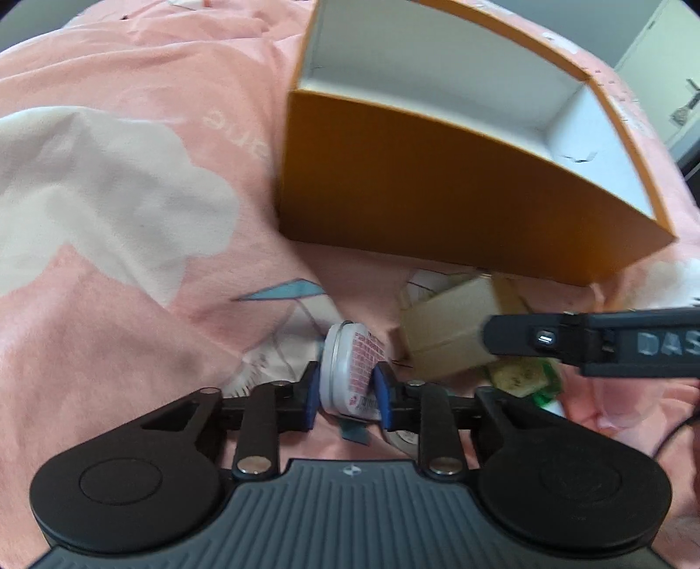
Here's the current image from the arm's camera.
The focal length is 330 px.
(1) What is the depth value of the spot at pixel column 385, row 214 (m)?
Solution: Approximately 0.18 metres
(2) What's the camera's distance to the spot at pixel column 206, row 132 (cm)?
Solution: Approximately 15 centimetres
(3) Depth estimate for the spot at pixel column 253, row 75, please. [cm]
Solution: Approximately 20 centimetres
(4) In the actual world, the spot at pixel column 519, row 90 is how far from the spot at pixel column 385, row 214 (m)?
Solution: Approximately 0.27 metres
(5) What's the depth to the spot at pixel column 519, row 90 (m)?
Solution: Approximately 0.28 metres
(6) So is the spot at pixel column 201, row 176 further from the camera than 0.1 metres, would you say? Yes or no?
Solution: Yes
